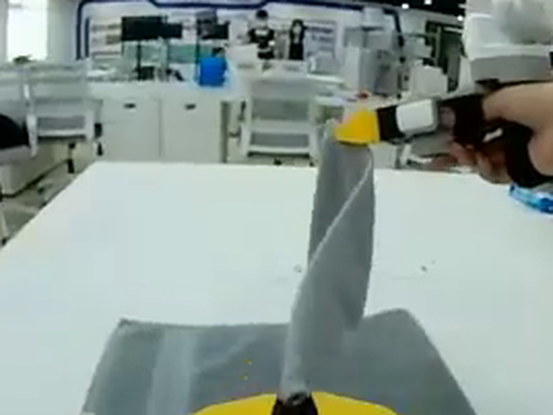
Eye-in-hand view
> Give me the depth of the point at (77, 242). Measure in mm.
687
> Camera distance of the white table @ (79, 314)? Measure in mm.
499
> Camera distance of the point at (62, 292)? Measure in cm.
54.0
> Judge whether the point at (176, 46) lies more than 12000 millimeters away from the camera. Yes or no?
No
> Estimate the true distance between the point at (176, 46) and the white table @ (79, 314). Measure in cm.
566.2
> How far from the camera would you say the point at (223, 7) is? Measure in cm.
562.5
